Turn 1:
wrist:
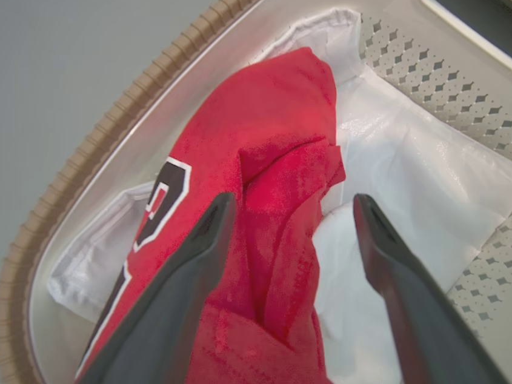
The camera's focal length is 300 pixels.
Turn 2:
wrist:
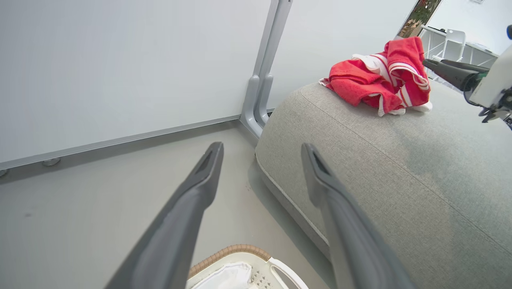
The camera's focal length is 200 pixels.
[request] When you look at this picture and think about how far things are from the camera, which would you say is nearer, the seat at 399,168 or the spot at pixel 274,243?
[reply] The seat at 399,168.
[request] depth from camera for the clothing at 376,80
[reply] 40.2 cm.
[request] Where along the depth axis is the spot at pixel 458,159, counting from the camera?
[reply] 32.3 cm.
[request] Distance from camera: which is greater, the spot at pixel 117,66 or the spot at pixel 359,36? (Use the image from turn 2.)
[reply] The spot at pixel 359,36.
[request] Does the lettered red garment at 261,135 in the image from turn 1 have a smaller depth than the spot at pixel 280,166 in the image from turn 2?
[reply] Yep.
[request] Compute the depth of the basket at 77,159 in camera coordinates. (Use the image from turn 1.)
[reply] 16.0 cm.
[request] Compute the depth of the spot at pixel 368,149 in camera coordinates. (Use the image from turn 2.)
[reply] 34.2 cm.
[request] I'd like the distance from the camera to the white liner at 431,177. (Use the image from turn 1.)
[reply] 22.7 cm.
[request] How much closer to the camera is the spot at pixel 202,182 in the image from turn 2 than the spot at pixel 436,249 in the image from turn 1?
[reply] 13.9 cm.
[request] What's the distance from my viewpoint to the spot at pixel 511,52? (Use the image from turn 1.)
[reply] 16.8 cm.
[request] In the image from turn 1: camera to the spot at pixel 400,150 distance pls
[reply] 24.0 cm.
